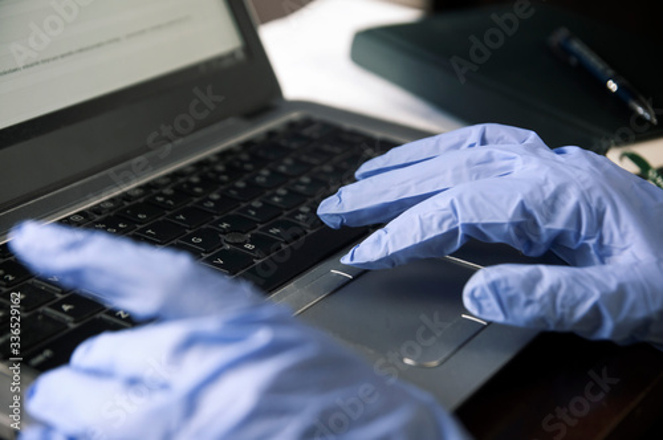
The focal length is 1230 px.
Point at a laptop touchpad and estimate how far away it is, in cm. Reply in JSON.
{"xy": [402, 313], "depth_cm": 64.2}
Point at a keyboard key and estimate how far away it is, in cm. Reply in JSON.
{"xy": [300, 257], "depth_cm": 69.0}
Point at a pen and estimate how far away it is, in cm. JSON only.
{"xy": [600, 72], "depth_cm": 93.7}
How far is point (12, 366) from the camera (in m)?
0.591
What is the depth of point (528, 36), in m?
1.028
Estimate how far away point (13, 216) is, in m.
0.715
